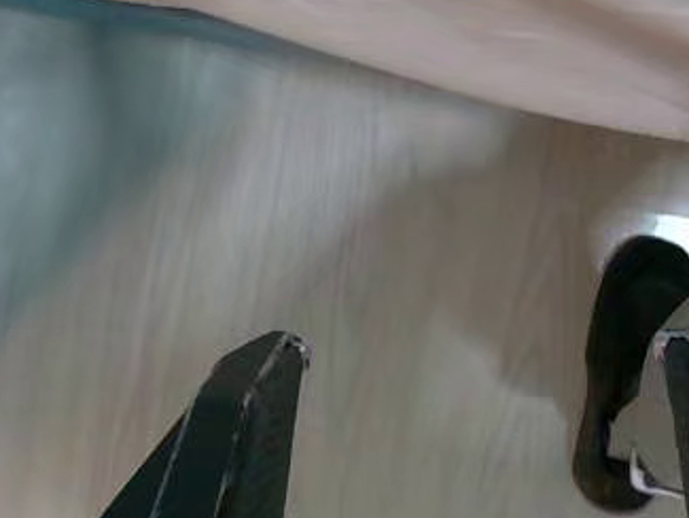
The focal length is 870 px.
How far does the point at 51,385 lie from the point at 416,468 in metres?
0.27

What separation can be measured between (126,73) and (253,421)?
1.857ft

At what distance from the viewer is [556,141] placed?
1.901 ft

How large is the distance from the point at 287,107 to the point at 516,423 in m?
0.27

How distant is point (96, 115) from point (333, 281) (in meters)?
0.20

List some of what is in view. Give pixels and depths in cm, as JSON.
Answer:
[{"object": "floor", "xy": [397, 429], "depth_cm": 61.3}]

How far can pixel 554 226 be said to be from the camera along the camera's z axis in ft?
1.91

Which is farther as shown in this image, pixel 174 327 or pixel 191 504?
pixel 174 327

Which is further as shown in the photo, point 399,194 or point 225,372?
point 399,194

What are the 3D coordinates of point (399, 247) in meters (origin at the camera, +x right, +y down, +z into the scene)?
(0.039, -0.008, 0.602)

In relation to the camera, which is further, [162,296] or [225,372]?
[162,296]

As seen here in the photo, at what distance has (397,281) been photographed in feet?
1.98

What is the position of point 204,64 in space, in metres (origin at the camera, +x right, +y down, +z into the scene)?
(-0.096, -0.135, 0.606)

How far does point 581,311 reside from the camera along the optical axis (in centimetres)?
58.2

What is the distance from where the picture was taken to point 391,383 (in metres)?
0.61

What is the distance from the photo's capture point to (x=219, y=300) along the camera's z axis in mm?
624

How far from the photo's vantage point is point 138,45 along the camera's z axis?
61.2 centimetres

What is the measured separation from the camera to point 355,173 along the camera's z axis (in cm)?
60.2
